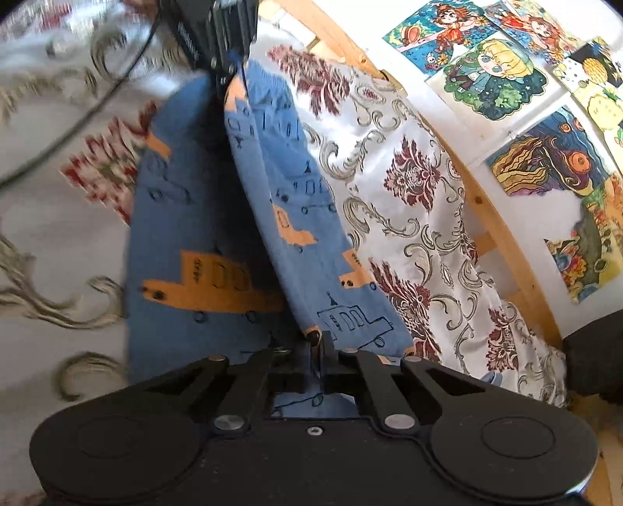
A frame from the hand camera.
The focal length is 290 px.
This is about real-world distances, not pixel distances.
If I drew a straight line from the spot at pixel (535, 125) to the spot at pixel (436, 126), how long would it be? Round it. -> 0.33 metres.
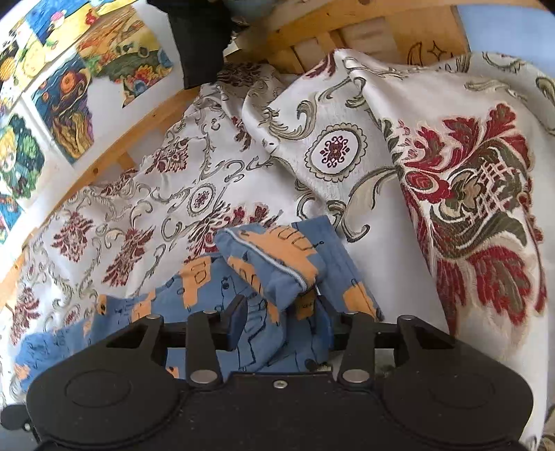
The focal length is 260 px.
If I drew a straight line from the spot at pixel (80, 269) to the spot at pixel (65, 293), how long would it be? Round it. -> 0.08 metres.
